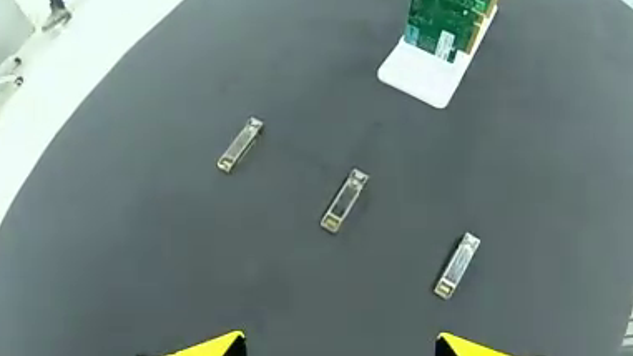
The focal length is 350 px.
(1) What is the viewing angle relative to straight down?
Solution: around 26 deg
